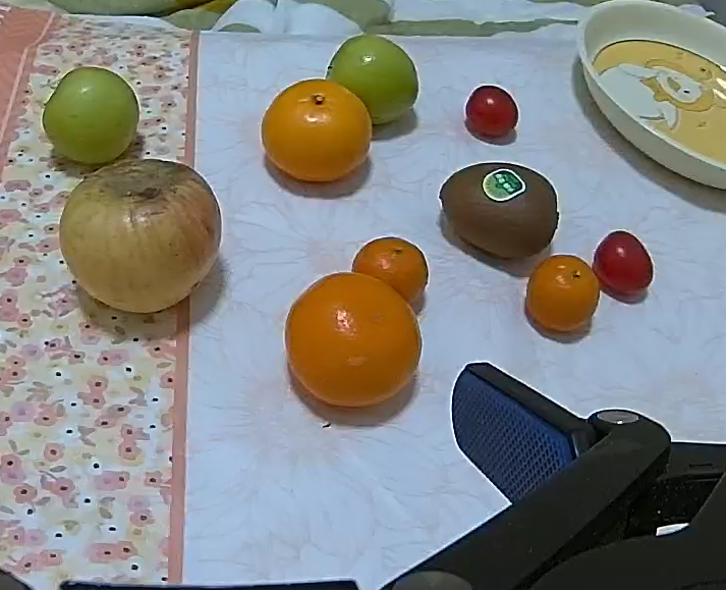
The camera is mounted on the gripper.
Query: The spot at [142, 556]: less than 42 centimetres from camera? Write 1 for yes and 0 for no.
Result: 1
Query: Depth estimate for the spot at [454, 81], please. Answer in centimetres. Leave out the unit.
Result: 49.8
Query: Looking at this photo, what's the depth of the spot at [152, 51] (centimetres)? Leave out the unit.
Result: 47.6
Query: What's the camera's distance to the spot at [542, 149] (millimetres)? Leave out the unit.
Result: 469
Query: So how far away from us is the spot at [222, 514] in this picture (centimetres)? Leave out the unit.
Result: 29.7
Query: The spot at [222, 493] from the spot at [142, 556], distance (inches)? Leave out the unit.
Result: 1.7
